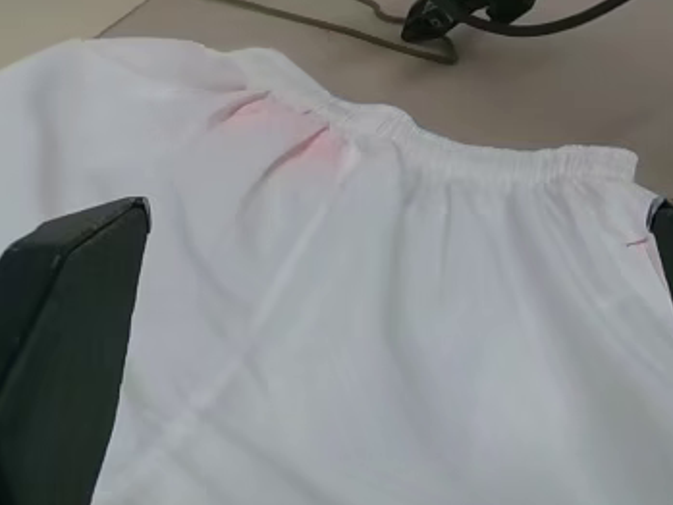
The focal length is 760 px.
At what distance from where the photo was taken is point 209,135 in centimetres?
37.0

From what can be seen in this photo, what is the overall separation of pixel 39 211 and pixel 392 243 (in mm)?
149

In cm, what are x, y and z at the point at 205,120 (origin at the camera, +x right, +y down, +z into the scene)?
(-6.8, -6.8, 38.0)

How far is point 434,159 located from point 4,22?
292mm

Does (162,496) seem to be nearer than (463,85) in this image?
Yes

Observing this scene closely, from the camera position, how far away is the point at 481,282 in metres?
0.319

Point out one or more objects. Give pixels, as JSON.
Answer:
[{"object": "wire hanger", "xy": [259, 2]}]

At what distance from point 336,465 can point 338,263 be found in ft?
0.290

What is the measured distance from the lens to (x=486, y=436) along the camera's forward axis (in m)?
0.265

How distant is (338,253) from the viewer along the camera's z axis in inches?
12.35

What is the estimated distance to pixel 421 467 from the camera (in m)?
0.253

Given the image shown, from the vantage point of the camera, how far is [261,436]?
25.2 centimetres

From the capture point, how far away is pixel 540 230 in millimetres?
346

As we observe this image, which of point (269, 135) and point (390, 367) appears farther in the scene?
point (269, 135)

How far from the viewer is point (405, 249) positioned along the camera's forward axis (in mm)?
327

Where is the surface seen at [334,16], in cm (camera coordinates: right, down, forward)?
(-0.2, -16.9, 52.7)

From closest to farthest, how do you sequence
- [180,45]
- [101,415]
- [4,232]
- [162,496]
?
[101,415]
[162,496]
[4,232]
[180,45]

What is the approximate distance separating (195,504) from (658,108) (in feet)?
1.253
